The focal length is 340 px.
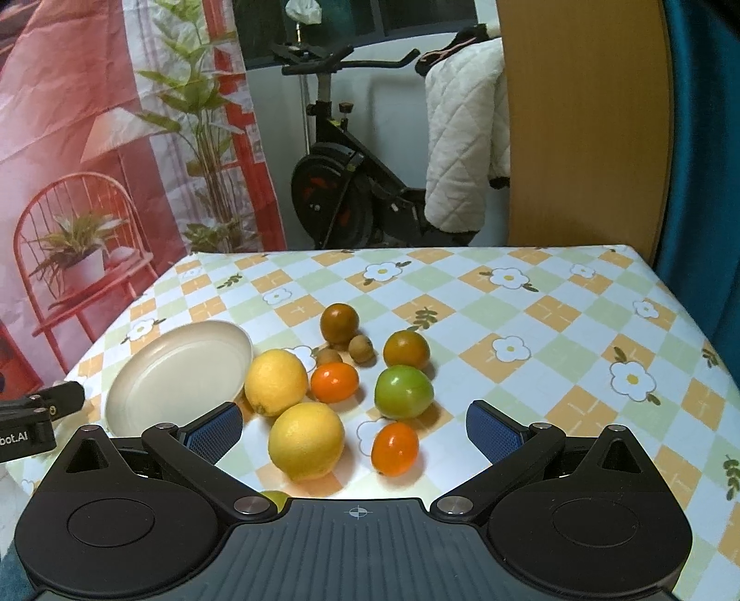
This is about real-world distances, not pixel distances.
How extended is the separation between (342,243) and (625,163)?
3.882 ft

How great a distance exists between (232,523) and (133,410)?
36.5cm

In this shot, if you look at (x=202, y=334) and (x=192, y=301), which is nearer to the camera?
(x=202, y=334)

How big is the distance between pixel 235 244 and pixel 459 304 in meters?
0.953

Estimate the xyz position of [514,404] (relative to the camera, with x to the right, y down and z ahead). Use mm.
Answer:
(140, 71, 278)

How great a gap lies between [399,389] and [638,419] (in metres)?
0.228

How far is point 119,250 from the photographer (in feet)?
2.745

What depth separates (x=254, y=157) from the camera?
3.511 ft

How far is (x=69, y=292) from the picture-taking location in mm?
742

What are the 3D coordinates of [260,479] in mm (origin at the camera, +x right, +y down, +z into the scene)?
(-80, 129, 261)

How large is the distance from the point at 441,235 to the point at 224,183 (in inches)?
29.93

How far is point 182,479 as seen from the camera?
0.210 feet

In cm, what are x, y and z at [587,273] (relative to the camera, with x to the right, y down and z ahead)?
(33.4, -7.5, 41.4)

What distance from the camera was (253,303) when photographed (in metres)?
0.480

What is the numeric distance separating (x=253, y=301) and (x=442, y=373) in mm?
295

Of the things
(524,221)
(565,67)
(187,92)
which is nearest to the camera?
(565,67)

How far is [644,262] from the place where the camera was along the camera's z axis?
1.407 feet

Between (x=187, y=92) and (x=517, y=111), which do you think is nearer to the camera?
(x=517, y=111)

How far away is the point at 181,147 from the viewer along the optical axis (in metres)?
0.864

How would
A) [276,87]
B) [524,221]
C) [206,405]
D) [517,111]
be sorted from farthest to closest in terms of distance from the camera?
[276,87] > [524,221] > [517,111] > [206,405]

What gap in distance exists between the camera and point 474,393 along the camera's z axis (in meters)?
0.298

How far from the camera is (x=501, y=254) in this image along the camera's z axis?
1.612 ft

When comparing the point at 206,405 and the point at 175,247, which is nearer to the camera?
the point at 206,405
